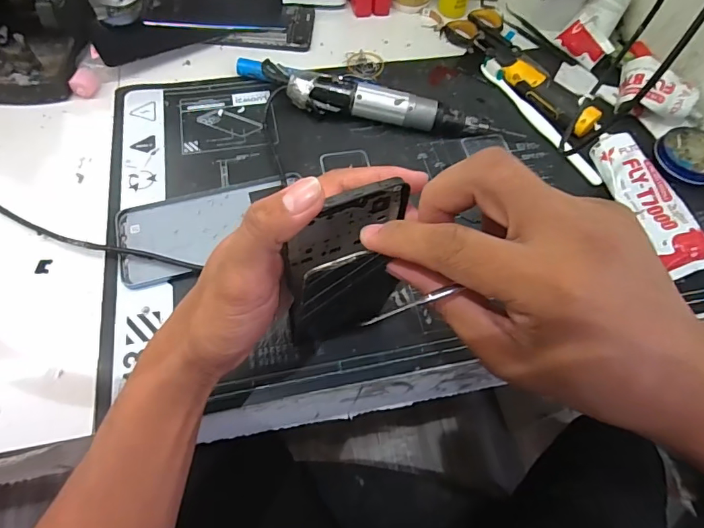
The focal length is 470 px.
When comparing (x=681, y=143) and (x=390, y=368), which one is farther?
(x=681, y=143)

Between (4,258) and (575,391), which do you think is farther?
(4,258)

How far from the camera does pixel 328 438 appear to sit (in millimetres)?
1074

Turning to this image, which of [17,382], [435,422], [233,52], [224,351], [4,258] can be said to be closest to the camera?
[224,351]

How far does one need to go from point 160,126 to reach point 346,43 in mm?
236

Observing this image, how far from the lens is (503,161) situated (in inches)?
7.28

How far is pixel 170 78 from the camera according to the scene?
0.49 m

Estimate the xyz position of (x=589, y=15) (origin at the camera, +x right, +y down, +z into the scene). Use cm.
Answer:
(27.6, -28.9, 52.8)

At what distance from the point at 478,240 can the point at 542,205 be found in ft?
0.09

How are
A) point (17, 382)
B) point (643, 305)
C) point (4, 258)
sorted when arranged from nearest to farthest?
1. point (643, 305)
2. point (17, 382)
3. point (4, 258)

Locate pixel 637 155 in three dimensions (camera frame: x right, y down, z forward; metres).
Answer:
(0.267, -0.102, 0.439)

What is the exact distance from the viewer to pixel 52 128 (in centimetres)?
44.8

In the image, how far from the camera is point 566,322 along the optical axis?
179mm

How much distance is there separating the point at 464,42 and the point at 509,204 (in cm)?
43.1

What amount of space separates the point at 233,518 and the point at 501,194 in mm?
443

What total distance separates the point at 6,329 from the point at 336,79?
0.35 m

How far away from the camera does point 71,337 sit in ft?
1.17

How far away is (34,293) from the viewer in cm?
37.2

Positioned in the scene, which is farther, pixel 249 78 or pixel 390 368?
pixel 249 78

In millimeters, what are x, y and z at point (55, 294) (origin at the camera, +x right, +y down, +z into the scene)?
(-234, 23, 373)

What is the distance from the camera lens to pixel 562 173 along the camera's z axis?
466mm

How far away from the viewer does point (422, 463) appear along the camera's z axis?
1093 mm

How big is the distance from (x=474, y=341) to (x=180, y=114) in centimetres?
38.5
